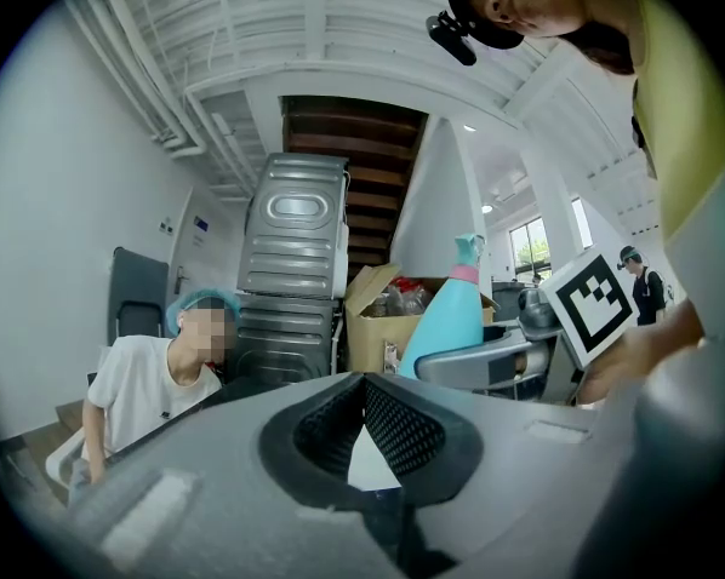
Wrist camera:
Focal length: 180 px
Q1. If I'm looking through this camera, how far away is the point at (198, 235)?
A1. approximately 191.1 centimetres

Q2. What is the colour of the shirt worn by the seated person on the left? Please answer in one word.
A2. White

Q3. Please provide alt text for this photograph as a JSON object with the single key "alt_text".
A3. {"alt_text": "Wide-angle view from a gripper-mounted camera in a white-walled room, showing a seated person on the left, stacked grey metallic units beneath a staircase, an open cardboard box and a spray bottle."}

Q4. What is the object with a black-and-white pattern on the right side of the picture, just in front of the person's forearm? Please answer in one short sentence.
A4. It is a square fiducial marker with a black-and-white pattern.

